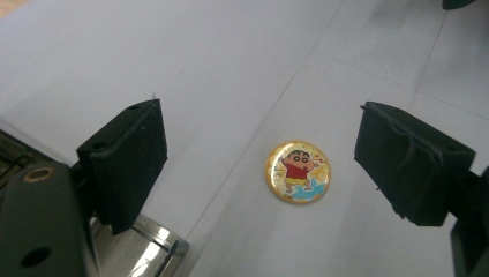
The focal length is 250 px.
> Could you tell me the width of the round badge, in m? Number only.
0.043
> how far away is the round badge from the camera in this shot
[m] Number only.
0.168
